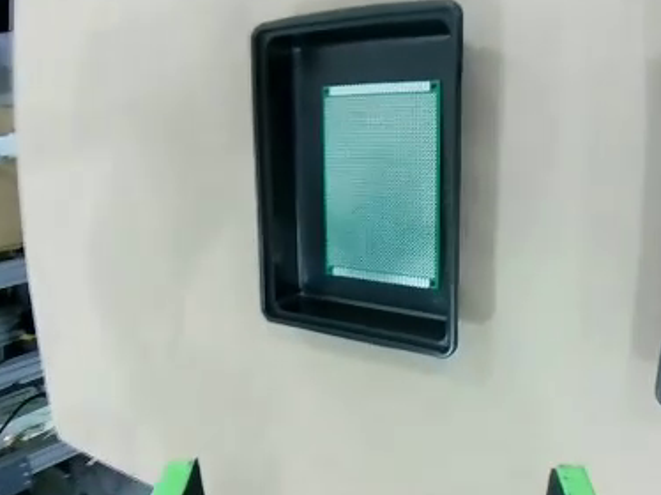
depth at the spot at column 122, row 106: 50cm
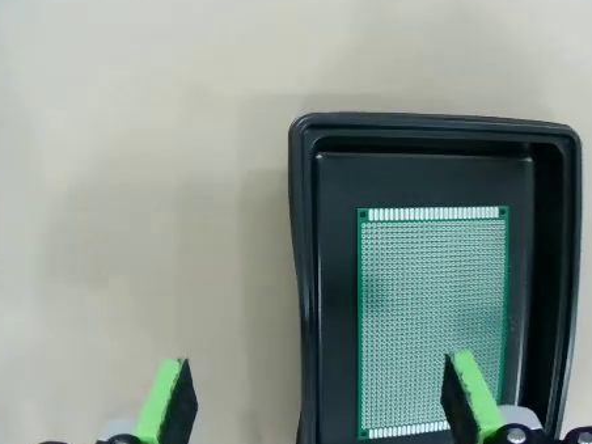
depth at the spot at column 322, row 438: 23cm
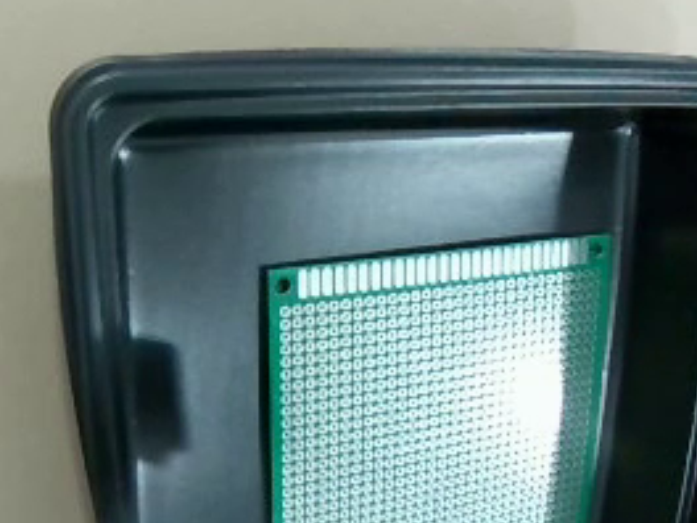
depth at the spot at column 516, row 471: 21cm
